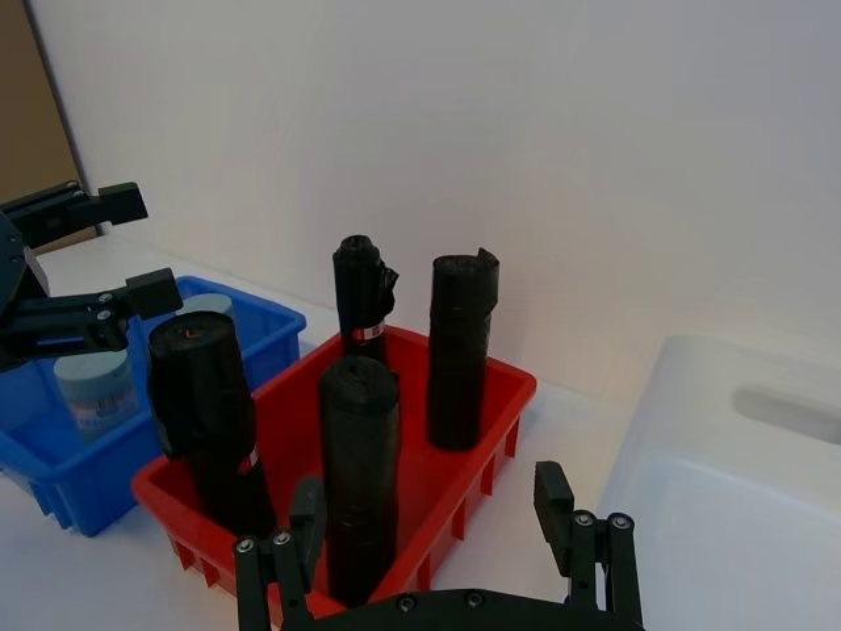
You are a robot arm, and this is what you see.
The black roll @ (x=465, y=281) measures 42 mm across.
Looking through the camera, the black roll @ (x=465, y=281) is about 357 mm away.
